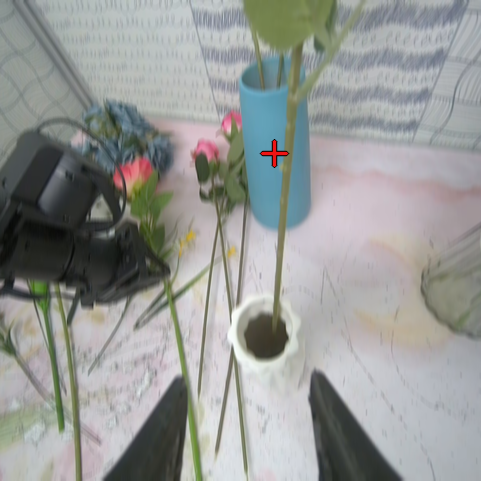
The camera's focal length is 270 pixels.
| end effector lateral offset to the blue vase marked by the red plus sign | 3.2 centimeters right |
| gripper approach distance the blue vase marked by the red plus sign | 26.2 centimeters |
